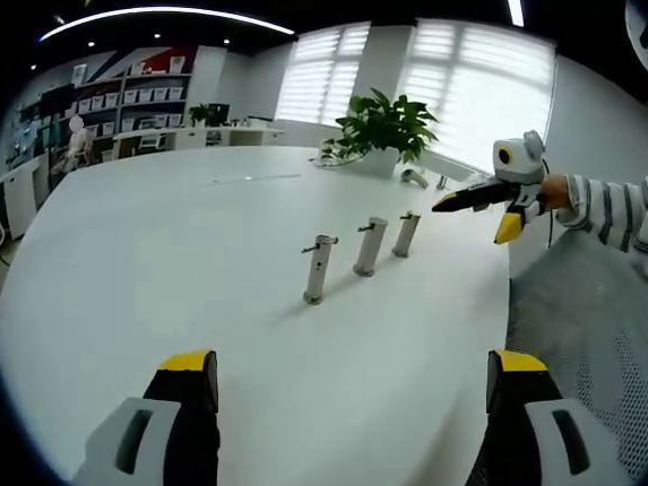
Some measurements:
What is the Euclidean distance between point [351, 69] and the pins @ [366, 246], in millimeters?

3414mm.

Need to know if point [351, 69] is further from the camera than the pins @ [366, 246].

Yep.

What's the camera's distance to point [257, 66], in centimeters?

401.0cm.

